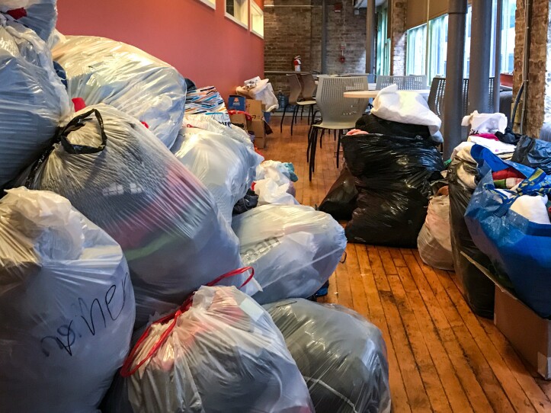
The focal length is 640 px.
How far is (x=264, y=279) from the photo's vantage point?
1.86 meters

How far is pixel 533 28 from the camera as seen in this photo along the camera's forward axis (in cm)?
393

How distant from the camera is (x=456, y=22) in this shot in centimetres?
419

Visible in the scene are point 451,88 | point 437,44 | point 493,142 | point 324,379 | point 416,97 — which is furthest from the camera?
point 437,44

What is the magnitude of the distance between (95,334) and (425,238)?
7.24 feet

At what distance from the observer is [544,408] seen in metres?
1.77

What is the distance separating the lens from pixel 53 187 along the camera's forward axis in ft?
3.99

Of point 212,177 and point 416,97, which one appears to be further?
point 416,97

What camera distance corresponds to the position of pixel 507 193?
82.7 inches

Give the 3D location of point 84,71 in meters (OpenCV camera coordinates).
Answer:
(-0.50, -0.36, 1.68)

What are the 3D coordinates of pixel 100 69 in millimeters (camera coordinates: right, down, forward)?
(-467, -366, 1701)

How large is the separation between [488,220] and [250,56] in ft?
26.3

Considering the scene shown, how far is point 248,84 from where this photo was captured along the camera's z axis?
8046mm

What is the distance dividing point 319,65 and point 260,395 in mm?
12894

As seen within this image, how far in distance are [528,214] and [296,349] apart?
86cm

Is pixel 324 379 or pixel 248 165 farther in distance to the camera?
pixel 248 165

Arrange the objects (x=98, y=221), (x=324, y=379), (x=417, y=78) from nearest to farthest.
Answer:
(x=98, y=221), (x=324, y=379), (x=417, y=78)

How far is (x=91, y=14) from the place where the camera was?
278cm

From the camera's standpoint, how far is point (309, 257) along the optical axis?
202 centimetres

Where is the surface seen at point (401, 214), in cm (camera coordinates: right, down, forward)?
(64, 4, 324)

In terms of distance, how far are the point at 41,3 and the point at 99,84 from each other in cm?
29

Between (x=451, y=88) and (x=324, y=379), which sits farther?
(x=451, y=88)

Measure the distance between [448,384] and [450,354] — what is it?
0.69 ft
